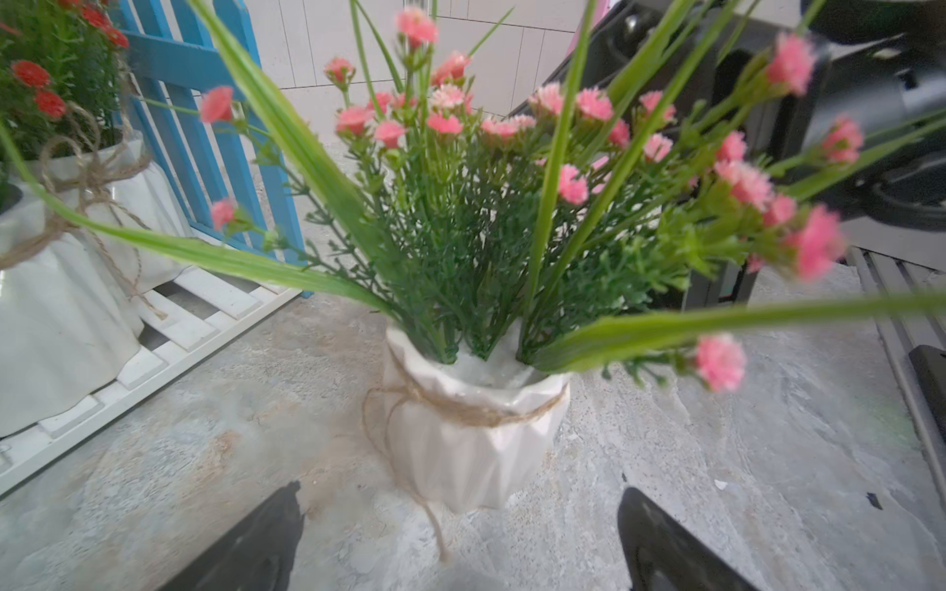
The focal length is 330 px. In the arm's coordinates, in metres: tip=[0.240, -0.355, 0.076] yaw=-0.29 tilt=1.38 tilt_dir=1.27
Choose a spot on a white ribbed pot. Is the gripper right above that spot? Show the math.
White ribbed pot: at (464, 466)
Where the gripper would land: (453, 570)
Gap right in the image ≈ 0.003 m
Gap up in the image ≈ 0.020 m
Image right, in the arm's axes = (cos(yaw), sin(yaw)) = (cos(-0.29), sin(-0.29)) = (0.958, -0.286)
Image up, in the arm's axes = (-sin(yaw), cos(yaw)) = (0.286, 0.958)
Move = gap right × image right + gap up × image up = 0.003 × (0.958, -0.286) + 0.020 × (0.286, 0.958) = (0.009, 0.018) m
New position = tip + move = (0.240, -0.355) + (0.009, 0.018) = (0.249, -0.337) m
Distance to move = √(0.009² + 0.018²) = 0.02012 m
Lined up (within 0.02 m)? 0.02012 ≥ 0.02, so no
